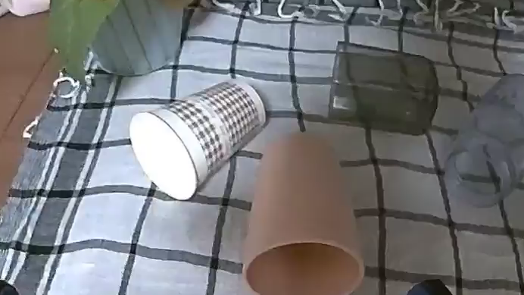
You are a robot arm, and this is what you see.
[request] If you rotated this photo by 180 degrees, would the houndstooth paper cup be the higher of the two, compared with the sunflower vase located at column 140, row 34?
[reply] Yes.
[request] Looking from the bottom of the picture upward, is the houndstooth paper cup seen later than the sunflower vase?
[reply] No.
[request] If the sunflower vase were knocked straight sideways toward the farther of the photo's left and right edges, which edge would it head for, right or left?
[reply] Right.
